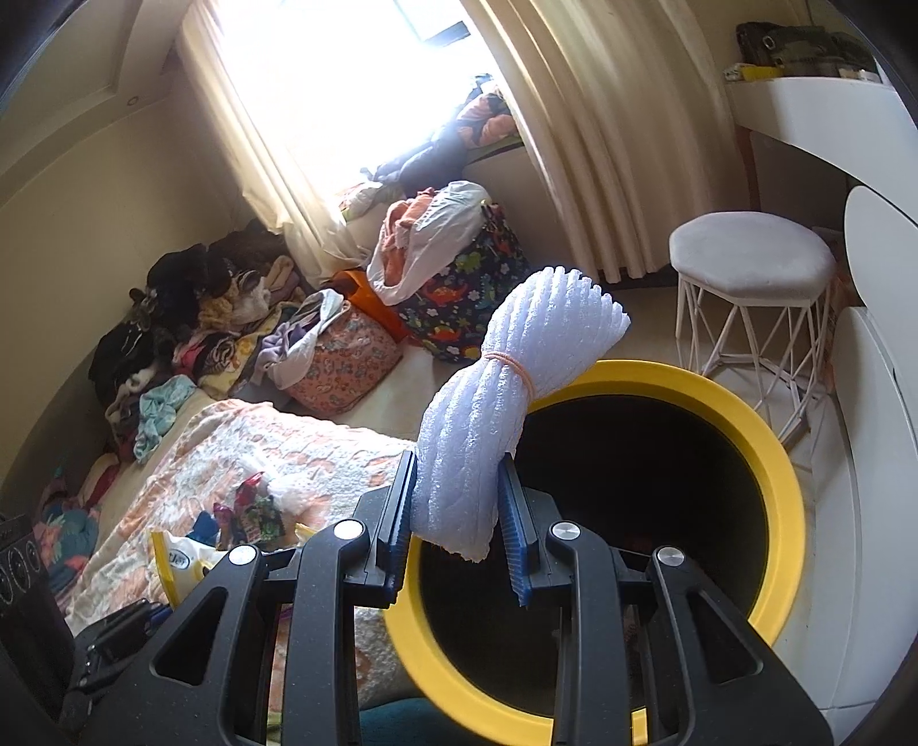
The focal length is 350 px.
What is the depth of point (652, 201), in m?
0.880
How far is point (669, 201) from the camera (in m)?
0.853
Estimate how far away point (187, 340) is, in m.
1.357
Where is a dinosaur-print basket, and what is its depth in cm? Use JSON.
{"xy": [447, 314], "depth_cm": 113.6}
